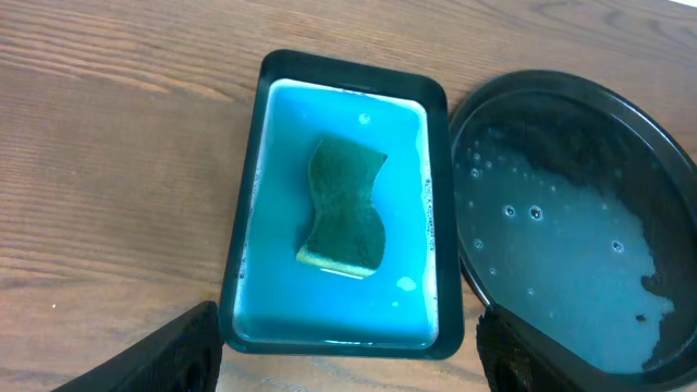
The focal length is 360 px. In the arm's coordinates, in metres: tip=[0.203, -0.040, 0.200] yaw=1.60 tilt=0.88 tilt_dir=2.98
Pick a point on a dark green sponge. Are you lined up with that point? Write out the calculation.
Dark green sponge: pixel (342, 248)
Going straight down, the gripper lands at: (289, 338)
Gap right in the image ≈ 0.036 m
Gap up in the image ≈ 0.067 m
Image right, in the arm's axes = (cos(yaw), sin(yaw)) = (cos(1.60), sin(1.60)) = (-0.029, 1.000)
Image up, in the arm's axes = (-sin(yaw), cos(yaw)) = (-1.000, -0.029)
Move = gap right * image right + gap up * image up = 0.036 * (-0.029, 1.000) + 0.067 * (-1.000, -0.029) = (-0.068, 0.034) m
New position = tip + move = (0.203, -0.040) + (-0.068, 0.034) = (0.135, -0.006) m
Distance to move = sqrt((-0.068)^2 + 0.034^2) = 0.076 m
Lined up (within 0.02 m)? 0.076 >= 0.02, so no
